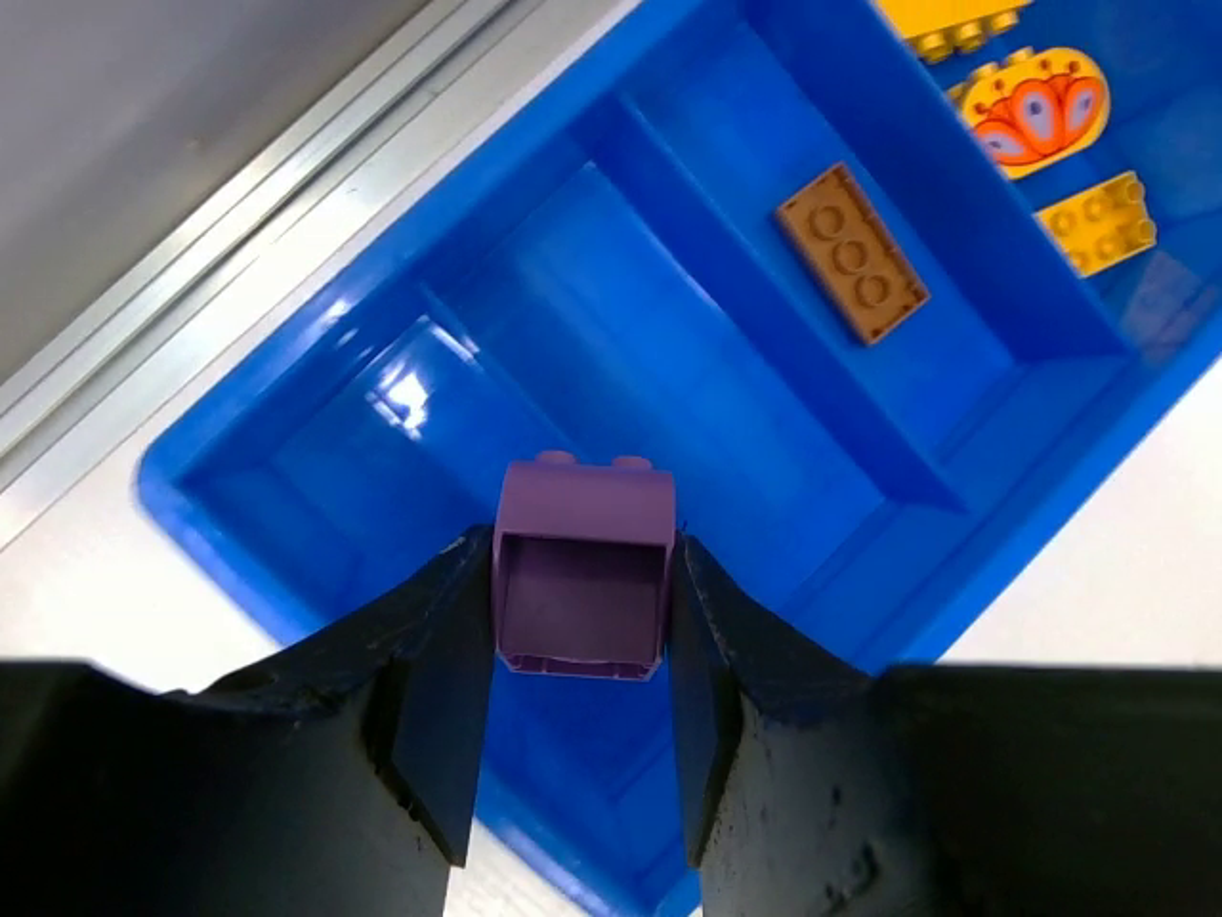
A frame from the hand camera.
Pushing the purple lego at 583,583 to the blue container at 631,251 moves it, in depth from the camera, farther
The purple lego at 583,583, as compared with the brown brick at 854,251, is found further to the left in the image.
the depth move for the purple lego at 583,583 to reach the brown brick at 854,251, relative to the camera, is farther
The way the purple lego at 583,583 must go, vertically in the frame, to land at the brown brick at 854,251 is up.
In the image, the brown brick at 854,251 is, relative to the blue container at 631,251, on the right.
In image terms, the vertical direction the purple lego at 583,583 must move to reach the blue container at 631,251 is up.
